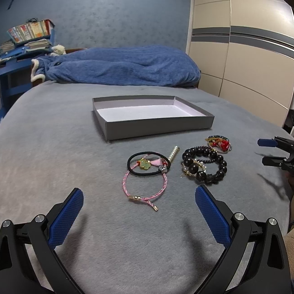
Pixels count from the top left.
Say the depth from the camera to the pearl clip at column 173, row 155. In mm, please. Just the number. 223
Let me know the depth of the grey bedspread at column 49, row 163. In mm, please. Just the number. 170
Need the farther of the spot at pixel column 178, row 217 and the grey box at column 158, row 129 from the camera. grey box at column 158, row 129
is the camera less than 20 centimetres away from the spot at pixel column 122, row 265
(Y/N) Y
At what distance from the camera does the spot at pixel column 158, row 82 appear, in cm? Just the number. 101.7
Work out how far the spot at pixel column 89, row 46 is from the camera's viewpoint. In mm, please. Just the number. 1292
